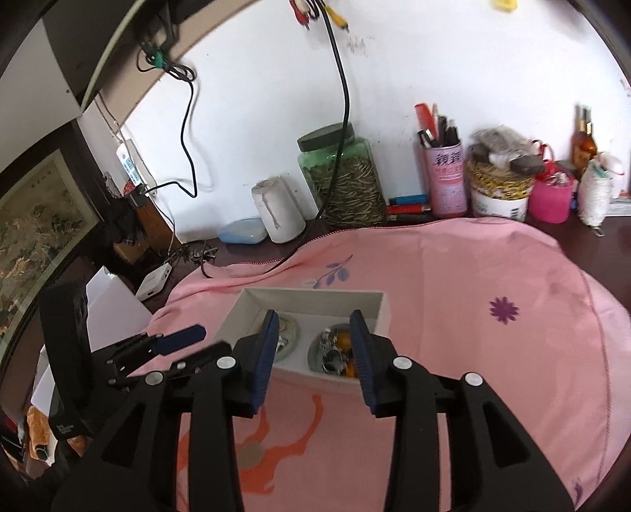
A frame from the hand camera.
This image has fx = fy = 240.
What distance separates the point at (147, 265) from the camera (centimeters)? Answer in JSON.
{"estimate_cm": 220.5}

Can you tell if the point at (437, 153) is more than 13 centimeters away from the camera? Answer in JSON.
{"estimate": true}

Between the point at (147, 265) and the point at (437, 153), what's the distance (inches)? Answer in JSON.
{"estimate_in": 109.4}

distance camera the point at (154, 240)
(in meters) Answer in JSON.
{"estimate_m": 2.113}

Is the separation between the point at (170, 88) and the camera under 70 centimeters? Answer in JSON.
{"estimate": true}

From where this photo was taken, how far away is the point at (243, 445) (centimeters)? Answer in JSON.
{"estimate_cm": 18.4}

